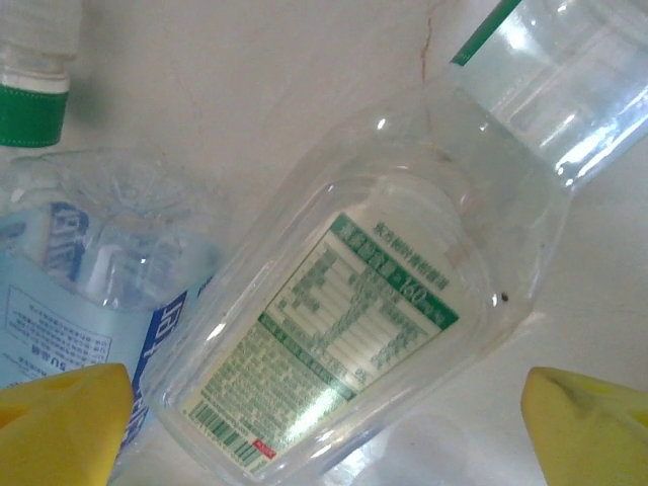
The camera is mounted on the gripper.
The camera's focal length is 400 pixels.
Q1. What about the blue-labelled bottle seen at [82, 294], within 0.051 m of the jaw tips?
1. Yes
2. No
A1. 2.

